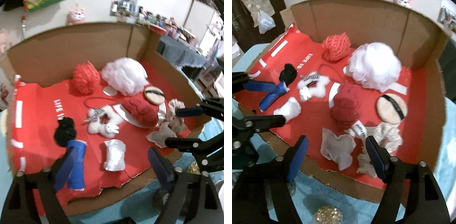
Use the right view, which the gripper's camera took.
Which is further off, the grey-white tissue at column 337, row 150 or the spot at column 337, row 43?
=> In terms of distance to the camera, between the grey-white tissue at column 337, row 150 and the spot at column 337, row 43 the larger belongs to the spot at column 337, row 43.
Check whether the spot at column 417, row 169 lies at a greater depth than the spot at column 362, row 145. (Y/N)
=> N
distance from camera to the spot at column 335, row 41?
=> Measured from the camera, the spot at column 335, row 41 is 164 mm away.
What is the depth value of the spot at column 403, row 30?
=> The spot at column 403, row 30 lies at roughly 132 mm from the camera.
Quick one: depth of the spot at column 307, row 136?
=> The depth of the spot at column 307, row 136 is 155 mm.
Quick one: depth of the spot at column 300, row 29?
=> The camera is separated from the spot at column 300, row 29 by 217 mm.
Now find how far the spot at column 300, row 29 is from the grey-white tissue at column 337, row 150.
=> Straight-line distance, the grey-white tissue at column 337, row 150 to the spot at column 300, row 29: 319 mm.
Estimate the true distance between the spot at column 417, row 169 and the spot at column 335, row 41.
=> Taking depth into account, the spot at column 417, row 169 and the spot at column 335, row 41 are 216 mm apart.
